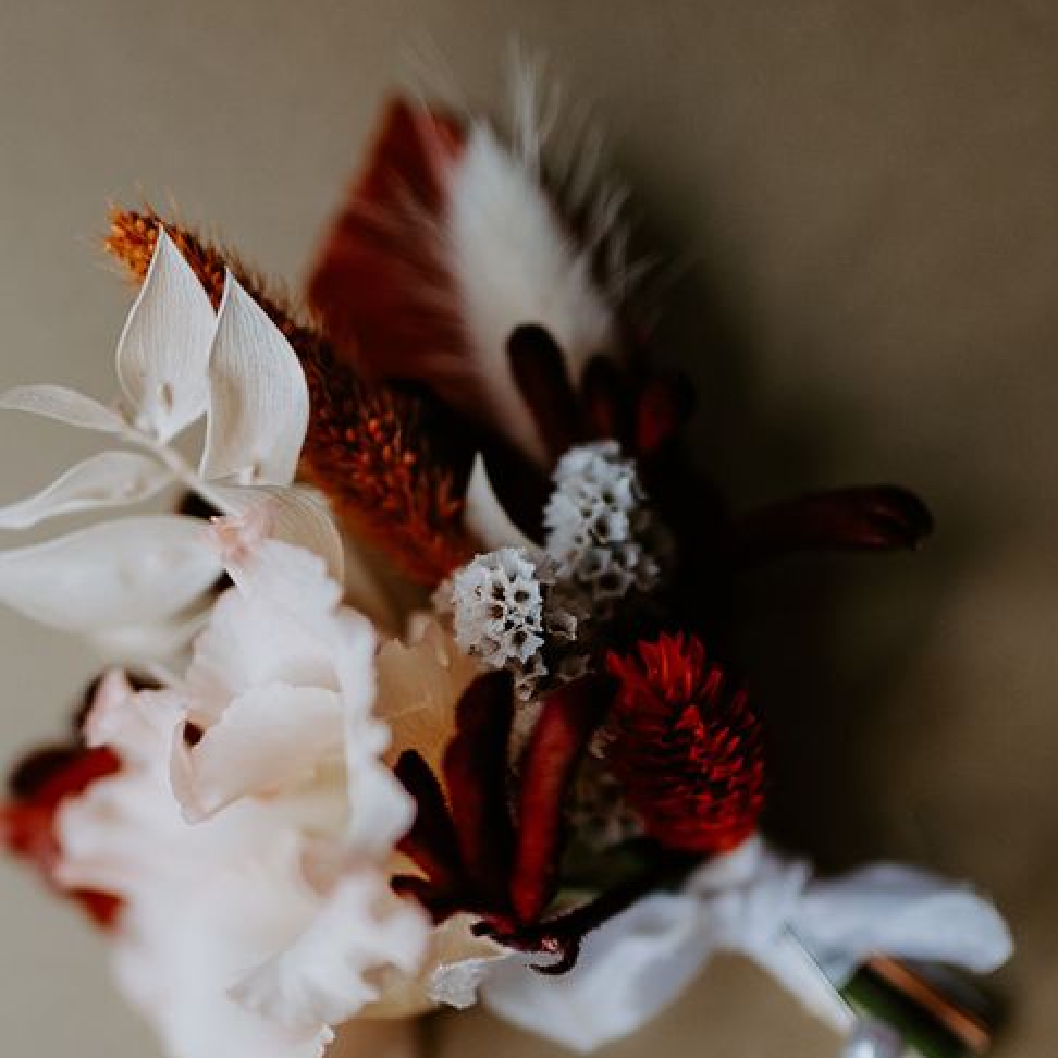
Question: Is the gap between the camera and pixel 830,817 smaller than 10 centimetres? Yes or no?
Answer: No.

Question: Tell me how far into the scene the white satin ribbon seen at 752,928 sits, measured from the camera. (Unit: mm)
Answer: Around 235 millimetres.

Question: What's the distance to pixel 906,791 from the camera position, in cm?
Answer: Around 24.7 centimetres.

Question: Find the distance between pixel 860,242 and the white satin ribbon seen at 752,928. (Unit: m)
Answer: Around 0.071 metres.

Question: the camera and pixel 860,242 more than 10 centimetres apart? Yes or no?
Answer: Yes.

